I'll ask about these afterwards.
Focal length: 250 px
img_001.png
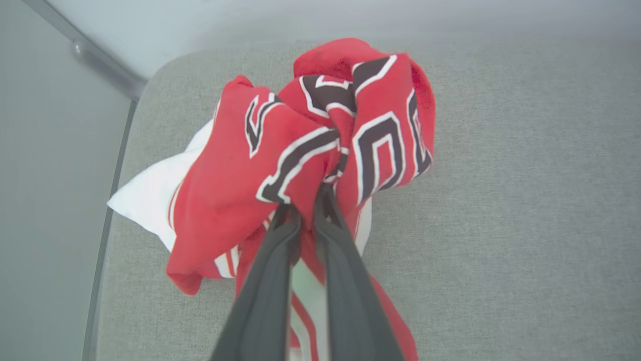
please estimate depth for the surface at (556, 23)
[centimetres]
40.4

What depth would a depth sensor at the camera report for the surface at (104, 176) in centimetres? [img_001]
51.1

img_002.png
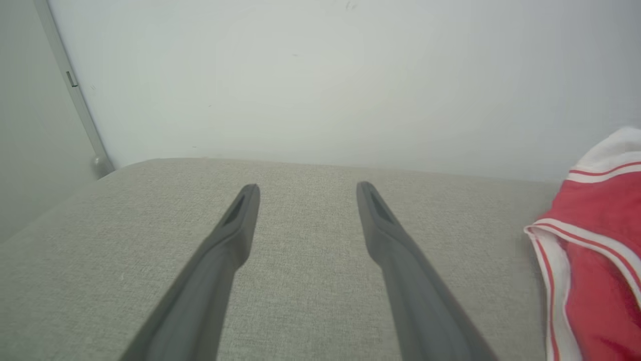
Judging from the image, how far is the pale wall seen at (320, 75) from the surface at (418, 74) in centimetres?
20.7

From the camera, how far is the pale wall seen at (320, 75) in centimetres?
53.2

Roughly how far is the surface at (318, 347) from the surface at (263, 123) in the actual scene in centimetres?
51.0

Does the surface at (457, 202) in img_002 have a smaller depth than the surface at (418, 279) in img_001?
nope

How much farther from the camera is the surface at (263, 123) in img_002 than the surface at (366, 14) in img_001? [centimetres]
16.8

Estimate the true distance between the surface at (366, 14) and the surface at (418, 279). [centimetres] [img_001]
43.7

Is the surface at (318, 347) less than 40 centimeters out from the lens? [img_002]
yep

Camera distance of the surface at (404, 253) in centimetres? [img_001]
21.7

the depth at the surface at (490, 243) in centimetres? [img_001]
21.6

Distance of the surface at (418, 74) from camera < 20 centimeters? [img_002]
nope

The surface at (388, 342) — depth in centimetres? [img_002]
17.7

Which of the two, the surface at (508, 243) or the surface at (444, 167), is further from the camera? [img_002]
surface at (444, 167)

